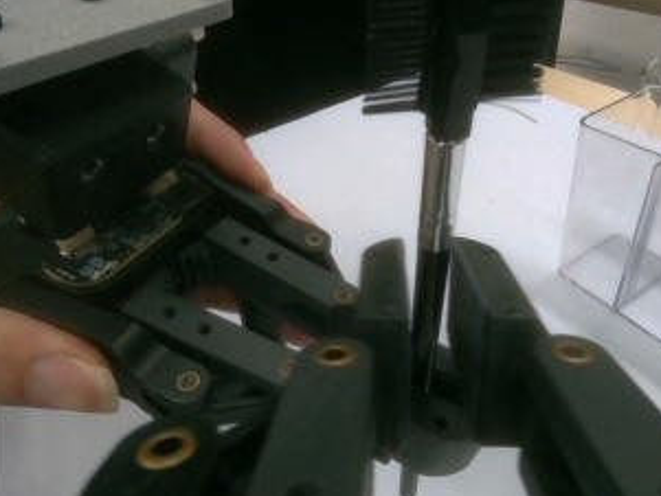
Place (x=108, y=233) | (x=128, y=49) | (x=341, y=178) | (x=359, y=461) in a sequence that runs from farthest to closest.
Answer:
1. (x=341, y=178)
2. (x=108, y=233)
3. (x=128, y=49)
4. (x=359, y=461)

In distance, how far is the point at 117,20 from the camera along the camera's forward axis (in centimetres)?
9.8

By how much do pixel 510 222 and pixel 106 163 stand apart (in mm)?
271

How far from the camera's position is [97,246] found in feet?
0.414

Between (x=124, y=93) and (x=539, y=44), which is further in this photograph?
(x=124, y=93)

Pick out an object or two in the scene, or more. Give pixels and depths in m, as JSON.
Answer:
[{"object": "upright pen", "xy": [438, 189], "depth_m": 0.067}]

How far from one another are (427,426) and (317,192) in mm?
301

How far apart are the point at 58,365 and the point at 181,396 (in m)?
0.026

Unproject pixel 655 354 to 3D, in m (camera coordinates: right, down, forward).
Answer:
(0.165, 0.054, 0.225)

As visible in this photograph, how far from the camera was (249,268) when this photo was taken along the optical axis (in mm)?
136

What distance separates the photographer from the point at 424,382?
0.103m

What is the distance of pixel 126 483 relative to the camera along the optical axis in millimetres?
52

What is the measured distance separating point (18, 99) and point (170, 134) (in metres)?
0.032

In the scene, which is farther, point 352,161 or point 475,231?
point 352,161

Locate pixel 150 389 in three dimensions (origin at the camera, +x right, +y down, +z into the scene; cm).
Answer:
(-3.8, 3.0, 10.7)

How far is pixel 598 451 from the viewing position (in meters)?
0.046

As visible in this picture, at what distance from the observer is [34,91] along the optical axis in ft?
0.342

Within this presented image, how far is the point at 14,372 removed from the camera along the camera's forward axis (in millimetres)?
108
